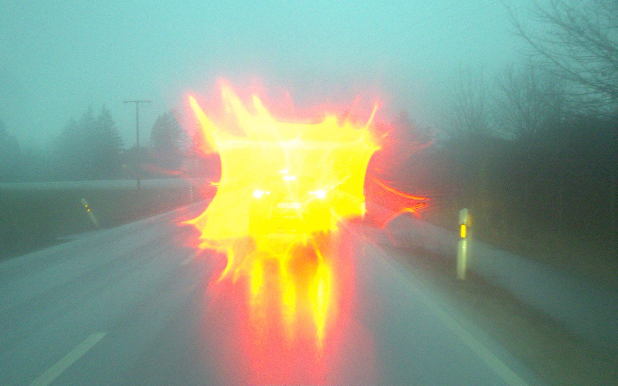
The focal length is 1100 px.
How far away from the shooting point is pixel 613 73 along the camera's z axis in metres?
29.2

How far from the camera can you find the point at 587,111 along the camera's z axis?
31.4 metres

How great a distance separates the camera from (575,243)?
90.8 feet

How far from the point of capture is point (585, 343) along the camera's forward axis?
11.2 m

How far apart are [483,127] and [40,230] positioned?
31291mm

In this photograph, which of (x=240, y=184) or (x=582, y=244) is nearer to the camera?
(x=240, y=184)

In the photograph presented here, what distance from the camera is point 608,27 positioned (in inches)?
1323

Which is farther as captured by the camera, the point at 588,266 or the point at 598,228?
the point at 598,228

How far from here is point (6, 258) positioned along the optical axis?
73.5ft

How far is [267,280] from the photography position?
22496mm

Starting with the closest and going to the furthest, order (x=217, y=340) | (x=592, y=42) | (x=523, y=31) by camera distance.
(x=217, y=340), (x=523, y=31), (x=592, y=42)

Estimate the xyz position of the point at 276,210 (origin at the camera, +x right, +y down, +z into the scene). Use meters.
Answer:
(-0.63, 0.44, 22.48)

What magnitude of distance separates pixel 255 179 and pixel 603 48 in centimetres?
1388

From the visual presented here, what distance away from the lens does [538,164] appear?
38.8 meters

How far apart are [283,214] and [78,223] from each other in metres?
13.8

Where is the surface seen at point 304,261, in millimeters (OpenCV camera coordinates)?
(-53, 1489, 22671)

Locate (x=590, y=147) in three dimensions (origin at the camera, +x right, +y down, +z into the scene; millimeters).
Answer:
(7050, -1024, 27464)

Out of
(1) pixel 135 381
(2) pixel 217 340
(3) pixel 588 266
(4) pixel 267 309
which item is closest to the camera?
(1) pixel 135 381

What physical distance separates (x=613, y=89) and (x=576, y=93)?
104cm

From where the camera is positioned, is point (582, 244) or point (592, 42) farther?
point (592, 42)

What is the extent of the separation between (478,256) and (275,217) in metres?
6.98

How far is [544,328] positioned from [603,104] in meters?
20.6

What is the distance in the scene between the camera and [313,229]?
74.0 feet
